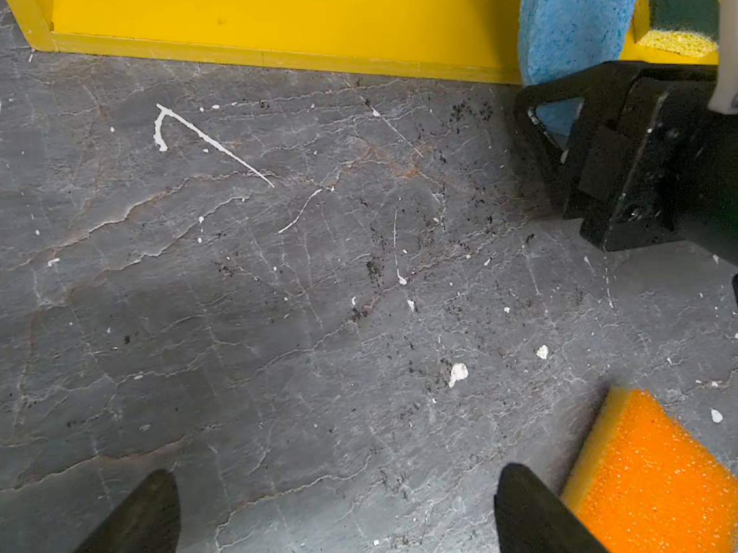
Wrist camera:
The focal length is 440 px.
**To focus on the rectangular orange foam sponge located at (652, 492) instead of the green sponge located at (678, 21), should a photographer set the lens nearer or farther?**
nearer

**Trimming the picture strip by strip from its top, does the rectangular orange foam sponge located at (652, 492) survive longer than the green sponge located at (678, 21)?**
yes

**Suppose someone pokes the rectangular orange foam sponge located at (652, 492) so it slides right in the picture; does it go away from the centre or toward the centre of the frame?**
away from the centre

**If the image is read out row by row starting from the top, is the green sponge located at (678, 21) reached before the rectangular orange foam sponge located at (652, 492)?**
yes

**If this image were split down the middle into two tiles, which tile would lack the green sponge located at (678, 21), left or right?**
left

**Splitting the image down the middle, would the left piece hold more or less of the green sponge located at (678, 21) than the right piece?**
less

